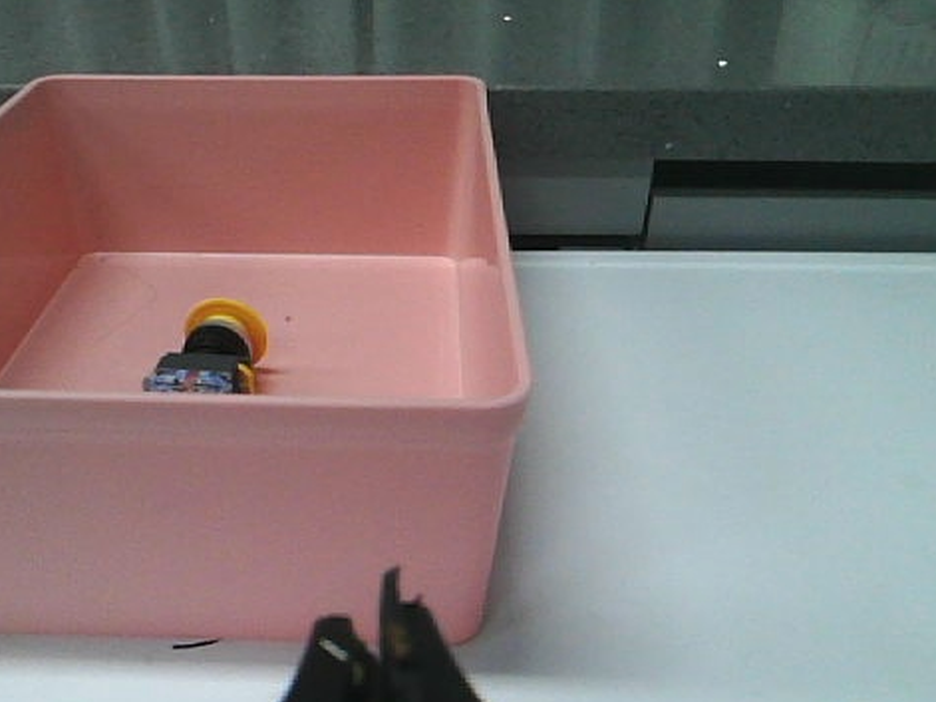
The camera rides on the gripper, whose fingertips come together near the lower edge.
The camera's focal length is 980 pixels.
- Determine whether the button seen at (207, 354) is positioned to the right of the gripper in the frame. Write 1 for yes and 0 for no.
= 0
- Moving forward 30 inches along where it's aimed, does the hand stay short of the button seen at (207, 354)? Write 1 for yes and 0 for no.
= 0
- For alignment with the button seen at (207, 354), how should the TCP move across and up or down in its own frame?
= 2.7 inches left and 1.9 inches down
